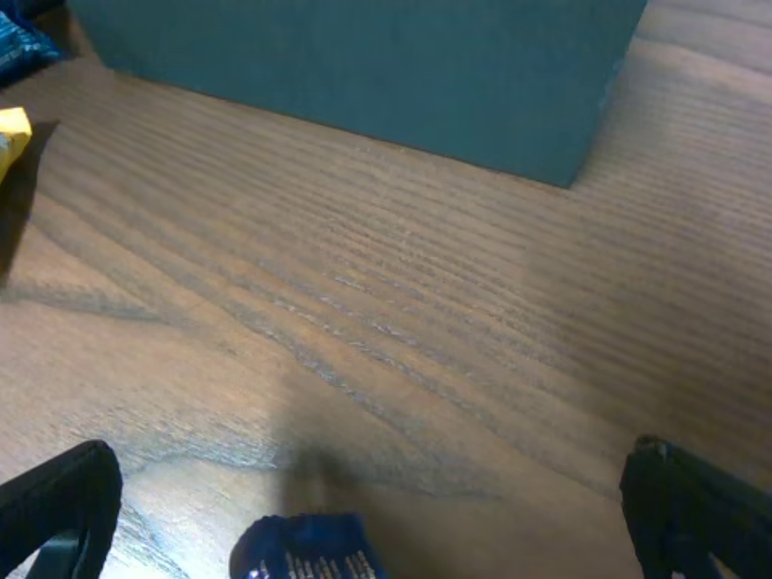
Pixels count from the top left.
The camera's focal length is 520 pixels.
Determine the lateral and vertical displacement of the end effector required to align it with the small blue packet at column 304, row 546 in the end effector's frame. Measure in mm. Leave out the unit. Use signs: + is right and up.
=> [-14, -31]
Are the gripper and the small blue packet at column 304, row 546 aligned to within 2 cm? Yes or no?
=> No.
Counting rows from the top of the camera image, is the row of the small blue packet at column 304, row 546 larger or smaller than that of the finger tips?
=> Larger.
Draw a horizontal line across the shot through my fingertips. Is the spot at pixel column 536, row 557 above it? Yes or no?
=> No.
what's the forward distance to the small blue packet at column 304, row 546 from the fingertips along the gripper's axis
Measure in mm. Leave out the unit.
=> 11
